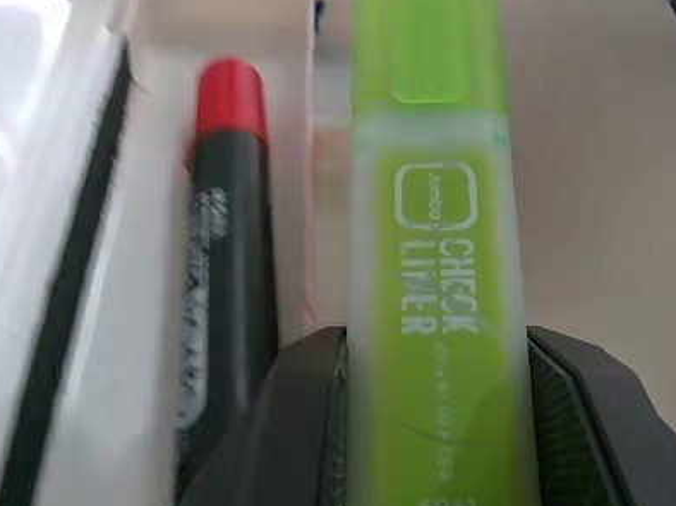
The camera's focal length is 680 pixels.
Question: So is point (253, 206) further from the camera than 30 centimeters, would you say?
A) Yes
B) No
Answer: B

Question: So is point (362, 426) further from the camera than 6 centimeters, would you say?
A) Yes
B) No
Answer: A

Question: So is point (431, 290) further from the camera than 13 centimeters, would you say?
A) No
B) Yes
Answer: A

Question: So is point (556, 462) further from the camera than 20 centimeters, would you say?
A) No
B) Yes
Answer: A

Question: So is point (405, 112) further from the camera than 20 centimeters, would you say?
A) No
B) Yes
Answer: A

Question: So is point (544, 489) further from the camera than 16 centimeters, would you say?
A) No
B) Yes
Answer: A

